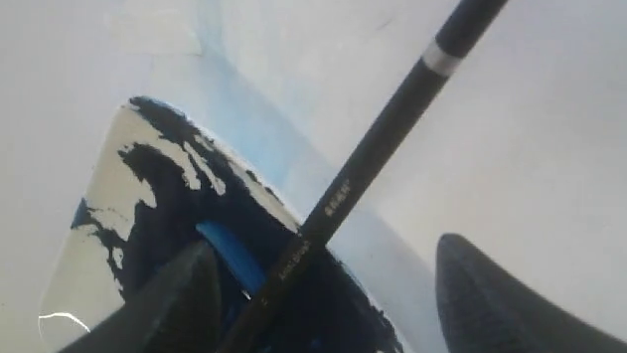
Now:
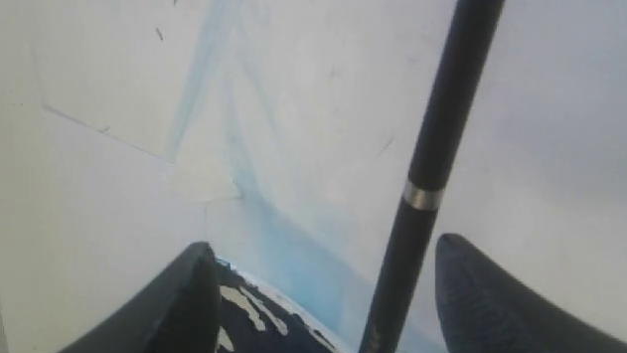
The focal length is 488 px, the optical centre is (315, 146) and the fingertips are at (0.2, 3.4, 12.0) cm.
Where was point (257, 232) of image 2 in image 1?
[212, 93]
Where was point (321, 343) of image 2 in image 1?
[261, 205]
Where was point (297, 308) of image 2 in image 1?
[251, 166]
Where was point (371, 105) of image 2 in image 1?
out of view
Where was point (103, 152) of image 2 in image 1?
out of view
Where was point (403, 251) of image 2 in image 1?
[403, 112]
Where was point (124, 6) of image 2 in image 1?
out of view
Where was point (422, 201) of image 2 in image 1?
[439, 64]
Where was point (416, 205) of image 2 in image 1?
[432, 67]
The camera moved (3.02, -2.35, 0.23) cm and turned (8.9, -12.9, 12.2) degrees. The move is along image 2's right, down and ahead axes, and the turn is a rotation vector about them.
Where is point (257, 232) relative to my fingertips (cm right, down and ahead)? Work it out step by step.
In image 1: (212, 93)
Lens distortion: small
Without the rotation = (212, 93) rotated by (-8.9, 12.9, -12.2) degrees = (322, 180)
Disparity in x = 322 - 257 = 65 px
Pixels from centre = 322 - 315 = 7 px
Depth = (focal length * move right - pixels from centre * move ahead) / disparity = (488 * 3.02 - 7 * 0.23) / 65 = (1473.76 - 1.61) / 65 = 1472.15 / 65 = 22.6 cm
Right of the camera = (x - centre x) * depth / focal length = (257 - 315) * 22.6 / 488 = -2.7 cm
Down from the camera = (y - centre y) * depth / focal length = (232 - 146) * 22.6 / 488 = 4.0 cm
Offset = (right, down, depth) - fingertips = (-2.7, 4.0, 22.6) - (0.2, 3.4, 12.0) = (-2.9, 0.6, 10.6) cm
Is that point where the fingertips would close? no
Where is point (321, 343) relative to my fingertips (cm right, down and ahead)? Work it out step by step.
In image 1: (261, 205)
Lens distortion: small
Without the rotation = (261, 205) rotated by (-8.9, 12.9, -12.2) degrees = (393, 283)
Disparity in x = 393 - 321 = 72 px
Pixels from centre = 393 - 315 = 78 px
Depth = (focal length * move right - pixels from centre * move ahead) / disparity = (488 * 3.02 - 78 * 0.23) / 72 = (1473.76 - 17.94) / 72 = 1455.82 / 72 = 20.2 cm
Right of the camera = (x - centre x) * depth / focal length = (321 - 315) * 20.2 / 488 = 0.2 cm
Down from the camera = (y - centre y) * depth / focal length = (343 - 146) * 20.2 / 488 = 8.2 cm
Offset = (right, down, depth) - fingertips = (0.2, 8.2, 20.2) - (0.2, 3.4, 12.0) = (0.0, 4.8, 8.2) cm
Is that point where the fingertips would close? no
